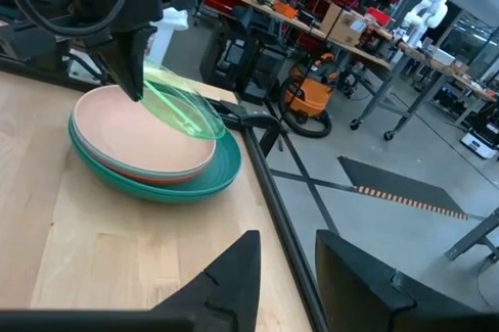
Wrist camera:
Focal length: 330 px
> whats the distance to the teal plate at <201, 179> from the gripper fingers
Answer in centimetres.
Roughly 38.1 centimetres.
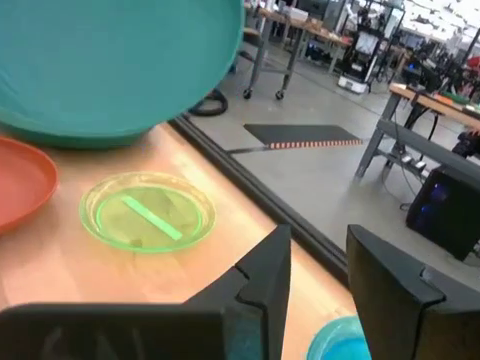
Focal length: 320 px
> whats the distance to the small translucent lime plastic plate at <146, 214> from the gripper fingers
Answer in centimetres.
Roughly 34.5 centimetres.
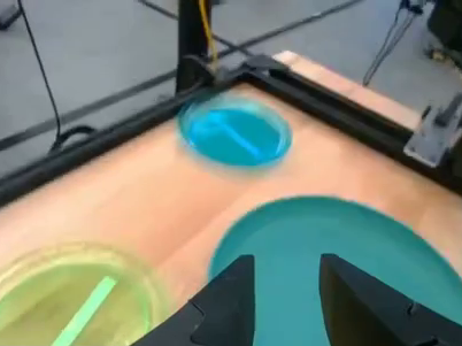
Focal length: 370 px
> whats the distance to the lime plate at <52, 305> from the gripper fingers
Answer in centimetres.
Roughly 27.0 centimetres.
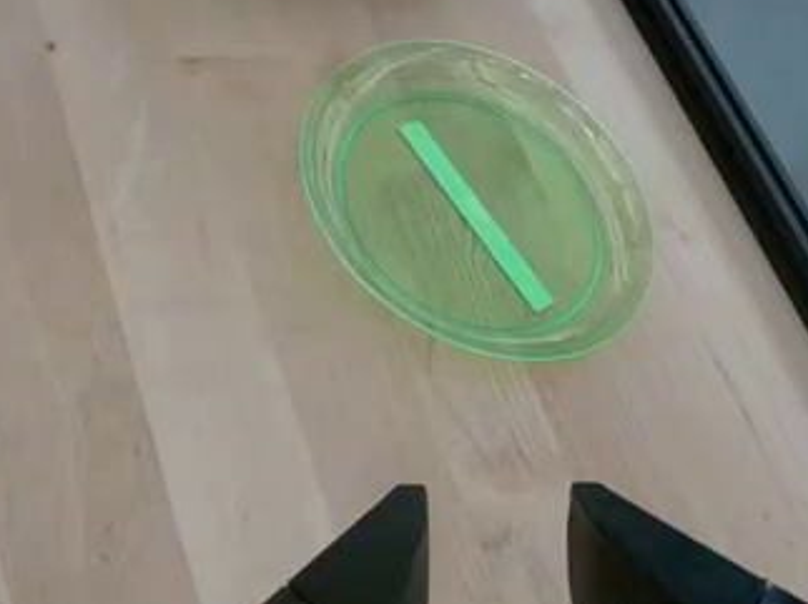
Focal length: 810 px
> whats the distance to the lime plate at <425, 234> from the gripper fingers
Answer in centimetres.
Roughly 22.9 centimetres.
